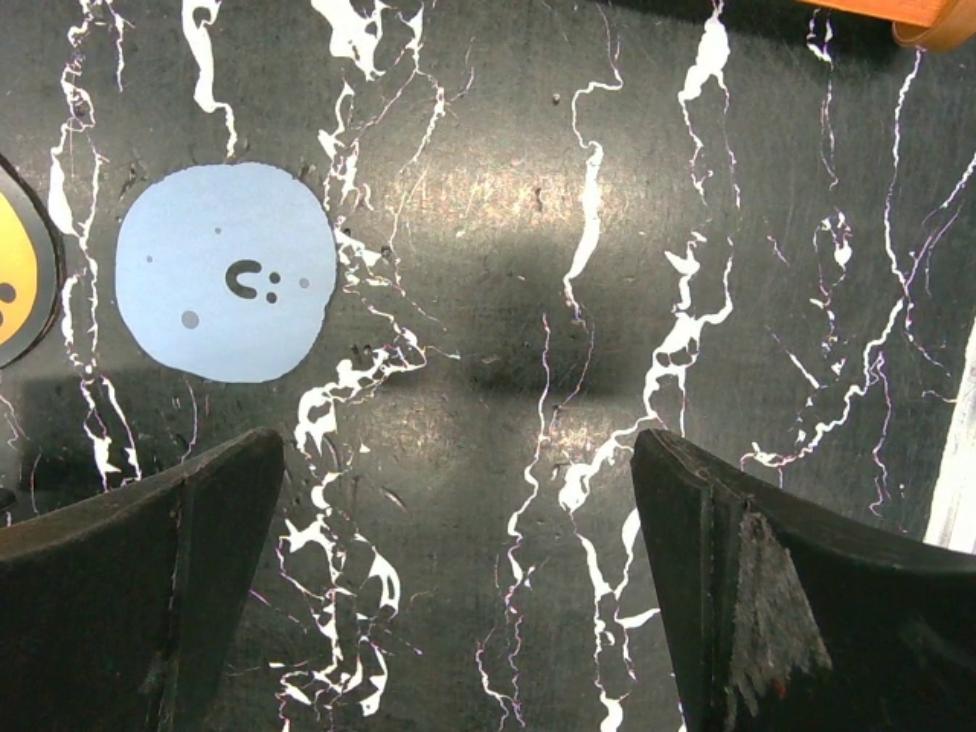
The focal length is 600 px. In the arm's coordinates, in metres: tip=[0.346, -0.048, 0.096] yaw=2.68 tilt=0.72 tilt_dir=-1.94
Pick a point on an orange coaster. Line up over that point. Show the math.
Orange coaster: pixel (28, 255)
Going straight down, the gripper lands at: (478, 380)
Error right in the picture ~ -0.173 m
Error up in the picture ~ 0.047 m
Picture right, in the arm's axes = (cos(yaw), sin(yaw)) = (cos(2.68), sin(2.68)) = (-0.895, 0.445)
Picture up, in the arm's axes = (-sin(yaw), cos(yaw)) = (-0.445, -0.895)
Move = error right * picture right + error up * picture up = -0.173 * (-0.895, 0.445) + 0.047 * (-0.445, -0.895) = (0.134, -0.119) m
Goal = tip + move = (0.346, -0.048) + (0.134, -0.119) = (0.480, -0.167) m
Distance to move = sqrt(0.134**2 + (-0.119)**2) = 0.179 m
Lined up to begin with (within 0.02 m)? 0.179 >= 0.02, so no
